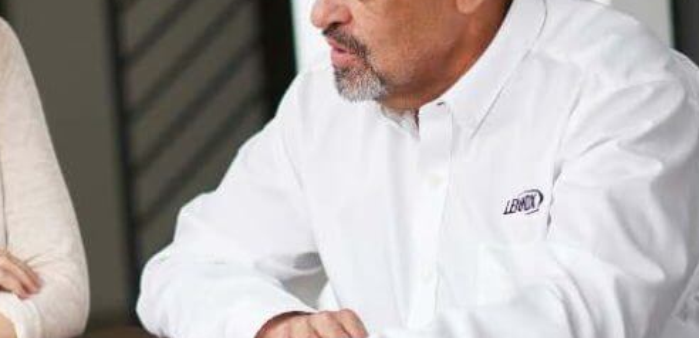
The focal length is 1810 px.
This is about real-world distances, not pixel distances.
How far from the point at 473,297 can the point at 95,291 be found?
1.95 meters

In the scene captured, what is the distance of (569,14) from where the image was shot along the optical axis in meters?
2.13

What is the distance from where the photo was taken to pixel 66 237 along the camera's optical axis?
2.34 metres

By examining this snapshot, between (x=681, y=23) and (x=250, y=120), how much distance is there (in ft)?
3.48

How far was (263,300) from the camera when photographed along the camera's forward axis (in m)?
2.01

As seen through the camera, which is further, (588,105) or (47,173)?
(47,173)

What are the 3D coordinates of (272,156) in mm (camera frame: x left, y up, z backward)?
(100, 16, -2336)

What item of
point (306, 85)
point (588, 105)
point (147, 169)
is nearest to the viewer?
point (588, 105)

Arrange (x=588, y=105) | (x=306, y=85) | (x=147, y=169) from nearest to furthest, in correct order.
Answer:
1. (x=588, y=105)
2. (x=306, y=85)
3. (x=147, y=169)

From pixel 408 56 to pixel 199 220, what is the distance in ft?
1.28

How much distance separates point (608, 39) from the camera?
205cm

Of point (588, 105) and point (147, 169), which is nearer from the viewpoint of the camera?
point (588, 105)

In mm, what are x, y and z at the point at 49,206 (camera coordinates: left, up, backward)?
(396, -50, -2365)

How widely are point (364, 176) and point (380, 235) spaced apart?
0.07m

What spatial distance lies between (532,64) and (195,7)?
208 centimetres

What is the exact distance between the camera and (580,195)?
186 cm

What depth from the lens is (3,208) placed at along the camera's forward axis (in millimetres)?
2394

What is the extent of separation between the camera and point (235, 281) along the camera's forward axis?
82.8 inches

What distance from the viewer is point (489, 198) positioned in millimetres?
2086

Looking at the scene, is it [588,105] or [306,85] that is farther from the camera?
[306,85]

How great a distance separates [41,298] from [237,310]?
1.05ft

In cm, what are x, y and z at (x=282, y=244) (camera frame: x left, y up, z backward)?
(9, -10, -230)

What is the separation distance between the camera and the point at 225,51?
4.14m
